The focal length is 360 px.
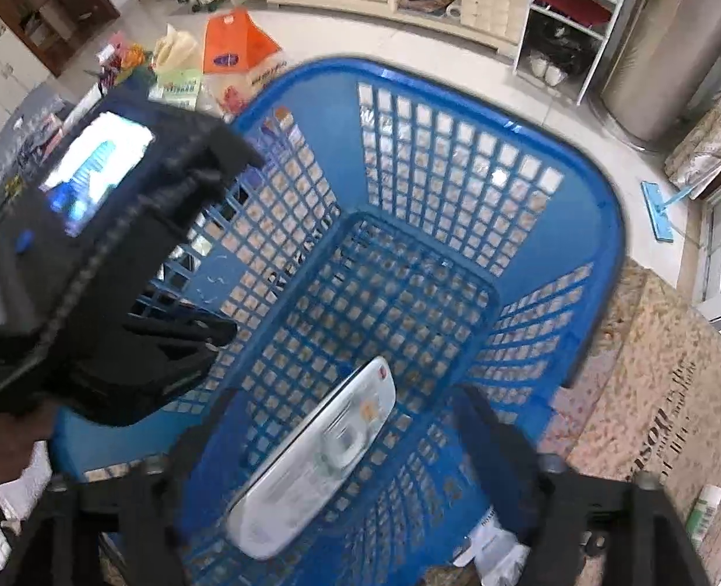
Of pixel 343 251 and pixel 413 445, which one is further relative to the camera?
pixel 343 251

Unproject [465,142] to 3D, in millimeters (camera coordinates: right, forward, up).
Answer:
(52, 159, 73)

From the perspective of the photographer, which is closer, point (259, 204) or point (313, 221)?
point (259, 204)

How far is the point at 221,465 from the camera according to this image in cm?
8.5

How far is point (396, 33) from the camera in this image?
4.432 ft

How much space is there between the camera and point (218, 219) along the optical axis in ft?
0.576

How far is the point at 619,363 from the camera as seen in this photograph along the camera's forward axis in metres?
0.228

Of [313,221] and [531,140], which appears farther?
[313,221]

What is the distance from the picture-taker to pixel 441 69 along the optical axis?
1.251 meters

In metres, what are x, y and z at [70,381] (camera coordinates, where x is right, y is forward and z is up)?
(-0.088, 0.080, -0.026)

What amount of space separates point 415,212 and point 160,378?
193 mm

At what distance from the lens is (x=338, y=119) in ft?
0.604

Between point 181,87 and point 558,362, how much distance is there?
93.1cm

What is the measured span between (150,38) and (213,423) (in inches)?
110.69

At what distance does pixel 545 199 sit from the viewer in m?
0.155

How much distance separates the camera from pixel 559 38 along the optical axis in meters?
0.984

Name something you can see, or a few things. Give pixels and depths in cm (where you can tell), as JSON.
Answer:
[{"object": "blue basket", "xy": [555, 206], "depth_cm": 14.5}, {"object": "white remote", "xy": [319, 462]}]

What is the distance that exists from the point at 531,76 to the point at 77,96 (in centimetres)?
282.1
